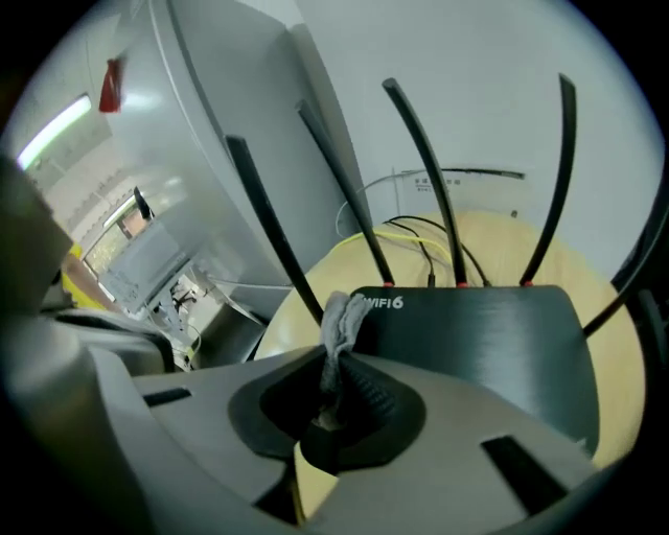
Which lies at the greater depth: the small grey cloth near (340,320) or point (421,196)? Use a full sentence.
Checking the small grey cloth near (340,320) against point (421,196), the farther from the camera turns out to be point (421,196).
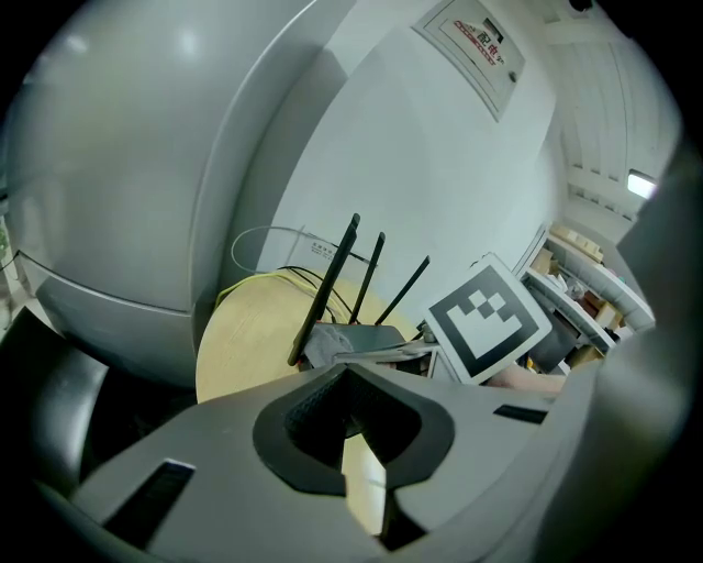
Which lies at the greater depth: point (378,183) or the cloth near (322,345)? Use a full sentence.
Checking point (378,183) against the cloth near (322,345), the farther from the camera turns out to be point (378,183).
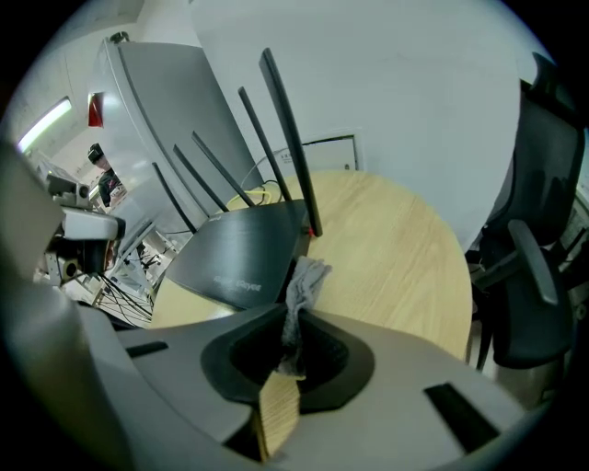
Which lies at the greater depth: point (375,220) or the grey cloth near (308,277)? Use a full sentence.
Checking point (375,220) against the grey cloth near (308,277), the farther from the camera turns out to be point (375,220).
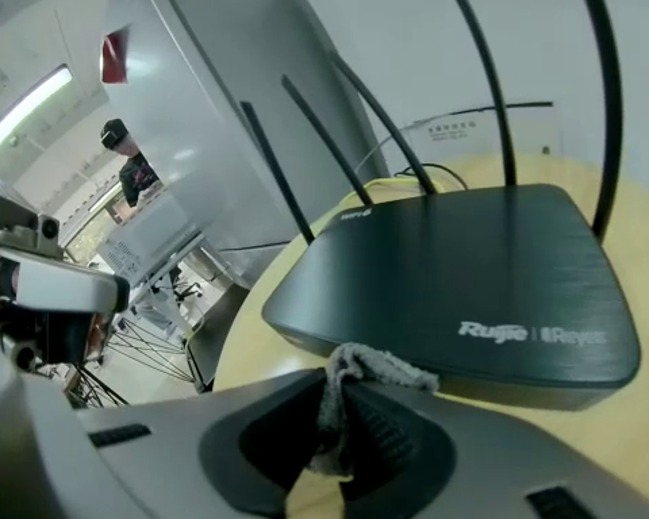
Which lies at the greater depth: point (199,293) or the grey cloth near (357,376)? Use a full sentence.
Checking point (199,293) against the grey cloth near (357,376), the farther from the camera turns out to be point (199,293).
